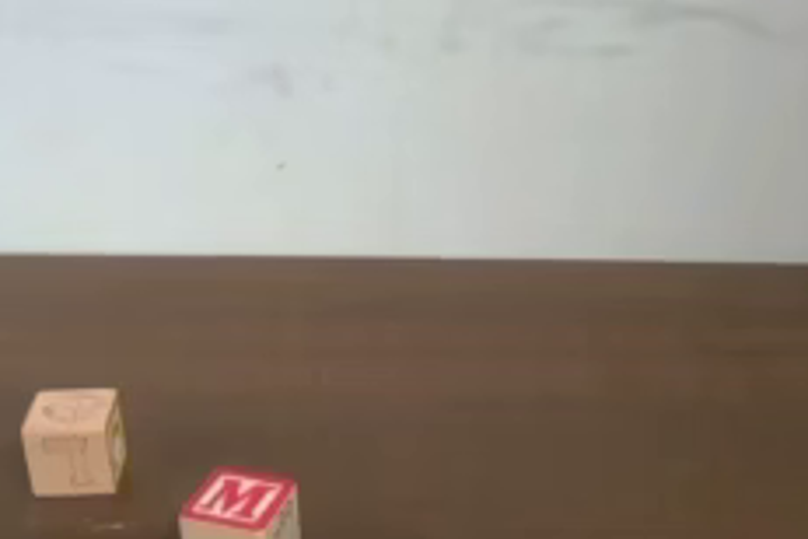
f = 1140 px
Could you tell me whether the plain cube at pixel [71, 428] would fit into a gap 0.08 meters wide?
Yep.
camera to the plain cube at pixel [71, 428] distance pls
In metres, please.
0.413 meters.
